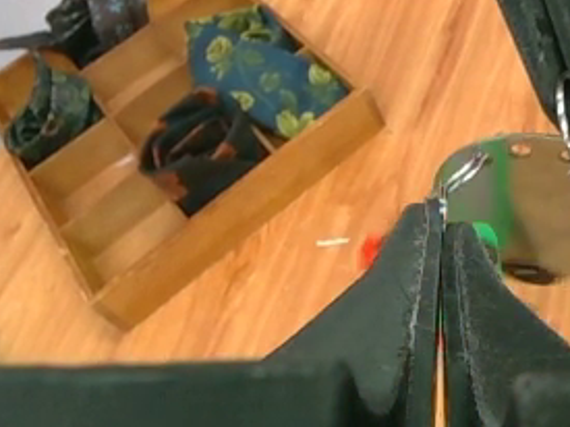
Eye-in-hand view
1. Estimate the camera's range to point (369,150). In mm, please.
662 mm.
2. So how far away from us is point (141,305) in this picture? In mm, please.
653 mm.
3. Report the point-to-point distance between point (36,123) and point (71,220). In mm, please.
117 mm.
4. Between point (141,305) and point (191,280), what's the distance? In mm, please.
40 mm.
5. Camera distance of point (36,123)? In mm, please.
757 mm.
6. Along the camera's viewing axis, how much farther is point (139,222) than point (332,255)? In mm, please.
95 mm.
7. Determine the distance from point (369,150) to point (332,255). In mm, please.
99 mm.
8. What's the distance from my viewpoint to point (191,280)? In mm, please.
662 mm.
